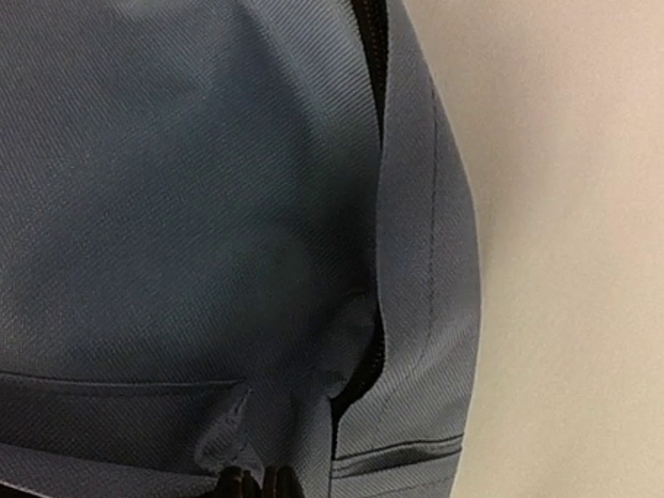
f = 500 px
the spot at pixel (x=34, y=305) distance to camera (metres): 0.130
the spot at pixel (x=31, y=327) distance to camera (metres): 0.130
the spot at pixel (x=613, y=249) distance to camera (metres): 0.209
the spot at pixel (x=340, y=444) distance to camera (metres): 0.150
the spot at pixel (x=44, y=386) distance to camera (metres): 0.130
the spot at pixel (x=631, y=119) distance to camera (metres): 0.204
